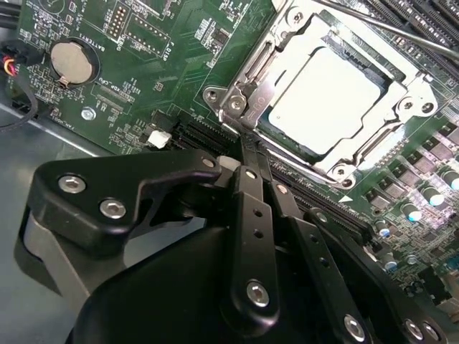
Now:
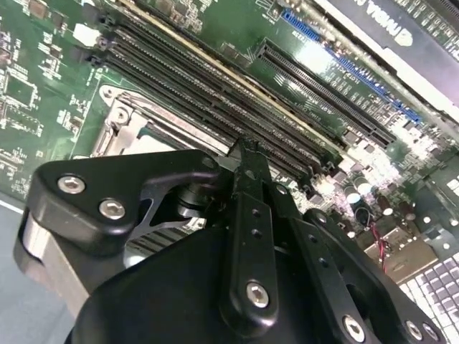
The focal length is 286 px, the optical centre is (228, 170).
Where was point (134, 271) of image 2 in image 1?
on the gripper
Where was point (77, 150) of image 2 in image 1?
[212, 80]
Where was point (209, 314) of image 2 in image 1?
on the gripper
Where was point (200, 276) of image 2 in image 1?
on the gripper
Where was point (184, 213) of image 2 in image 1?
moved
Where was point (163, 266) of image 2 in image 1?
on the gripper
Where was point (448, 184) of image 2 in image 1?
out of view
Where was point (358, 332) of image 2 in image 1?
on the gripper
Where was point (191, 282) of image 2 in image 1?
on the gripper
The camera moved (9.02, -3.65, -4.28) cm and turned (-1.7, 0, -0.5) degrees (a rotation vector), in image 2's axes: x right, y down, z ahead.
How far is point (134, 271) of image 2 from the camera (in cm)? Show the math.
In image 1: it moves with the camera, so can't triangulate
Depth by eye ≈ 6.2 cm
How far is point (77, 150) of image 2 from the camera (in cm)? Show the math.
In image 1: (212, 80)
Lens distortion: small
With the camera's turn undone = (212, 80) rotated by (1.7, 0, 0.5) degrees = (213, 70)
Shift in x = 213 − 77 = 136 px
Pixels from centre = 213 − 228 = -15 px
Depth = (focal length × move right − pixels from centre × move ahead) / shift = (286 × 9.02 − (-15) × (-4.28)) / 136 = (2579.72 − 64.2) / 136 = 2515.52 / 136 = 18.5 cm
